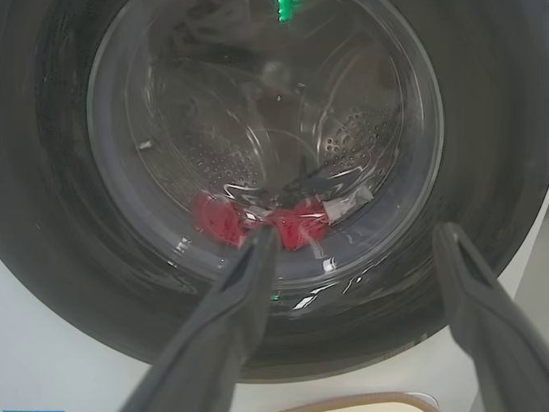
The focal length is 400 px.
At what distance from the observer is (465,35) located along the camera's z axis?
27.9 centimetres

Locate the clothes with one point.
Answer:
[258,216]

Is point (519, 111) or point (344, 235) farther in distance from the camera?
point (344, 235)

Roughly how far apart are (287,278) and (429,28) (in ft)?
0.93

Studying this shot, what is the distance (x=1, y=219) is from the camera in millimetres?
361

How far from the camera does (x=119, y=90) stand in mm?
373

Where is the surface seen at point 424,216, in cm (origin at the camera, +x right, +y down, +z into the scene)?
(14.7, 1.2, 36.7)

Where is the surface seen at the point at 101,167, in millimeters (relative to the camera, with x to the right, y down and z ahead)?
(-151, -34, 388)

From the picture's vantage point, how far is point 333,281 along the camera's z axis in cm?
41.4

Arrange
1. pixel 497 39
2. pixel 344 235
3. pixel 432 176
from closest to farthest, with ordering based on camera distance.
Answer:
pixel 497 39
pixel 432 176
pixel 344 235

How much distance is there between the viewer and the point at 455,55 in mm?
291

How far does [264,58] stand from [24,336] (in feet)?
1.23

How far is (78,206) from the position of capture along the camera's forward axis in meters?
0.38

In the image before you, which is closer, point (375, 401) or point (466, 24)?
point (466, 24)

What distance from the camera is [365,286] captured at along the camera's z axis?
0.40 metres

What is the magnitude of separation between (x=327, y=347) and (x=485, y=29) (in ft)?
1.08

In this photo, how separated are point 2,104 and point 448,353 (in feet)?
1.71

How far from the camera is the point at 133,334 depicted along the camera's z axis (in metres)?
0.41
